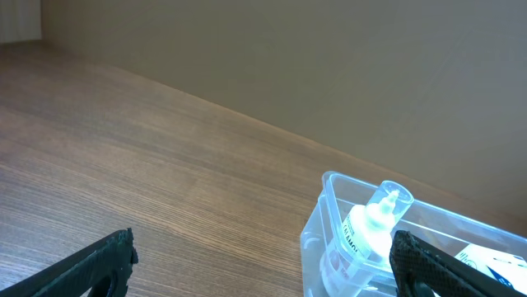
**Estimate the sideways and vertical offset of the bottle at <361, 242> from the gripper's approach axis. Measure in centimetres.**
right by 8.7, then down by 10.8

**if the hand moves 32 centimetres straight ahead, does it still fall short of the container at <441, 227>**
nope

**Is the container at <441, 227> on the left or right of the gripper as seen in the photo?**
right

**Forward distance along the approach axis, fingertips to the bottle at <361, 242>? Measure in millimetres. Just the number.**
107

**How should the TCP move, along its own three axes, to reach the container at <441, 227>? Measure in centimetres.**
right by 22.2, then down by 16.1, then forward by 18.5

